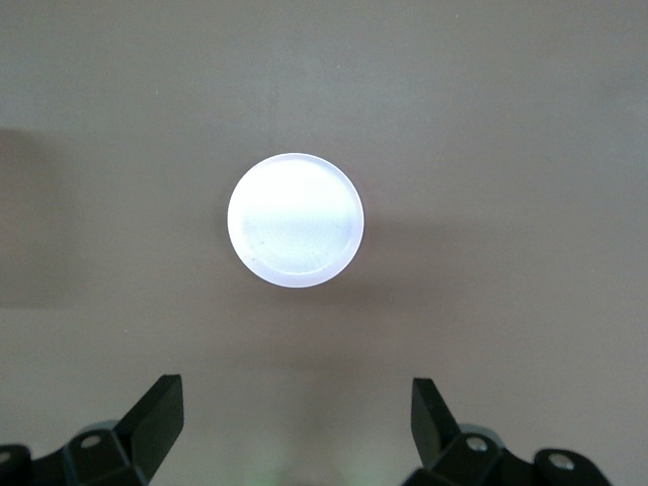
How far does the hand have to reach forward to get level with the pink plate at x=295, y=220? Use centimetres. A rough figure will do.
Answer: 39 cm
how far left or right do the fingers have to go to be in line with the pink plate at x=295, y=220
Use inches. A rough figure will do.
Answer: left: 1 in
